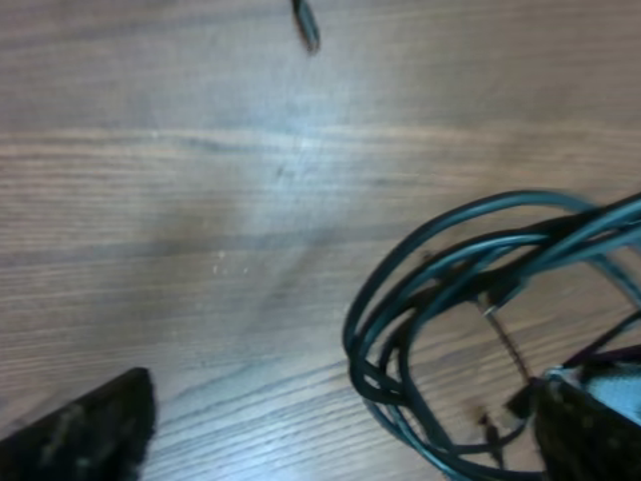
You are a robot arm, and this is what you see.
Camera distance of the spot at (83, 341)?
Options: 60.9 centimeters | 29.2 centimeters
29.2 centimeters
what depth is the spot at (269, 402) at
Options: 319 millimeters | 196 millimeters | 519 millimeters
319 millimeters
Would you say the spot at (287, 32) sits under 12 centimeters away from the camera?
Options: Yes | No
No
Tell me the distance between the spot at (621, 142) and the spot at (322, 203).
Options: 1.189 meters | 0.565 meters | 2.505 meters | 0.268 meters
0.268 meters
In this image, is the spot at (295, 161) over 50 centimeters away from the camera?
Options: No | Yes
No
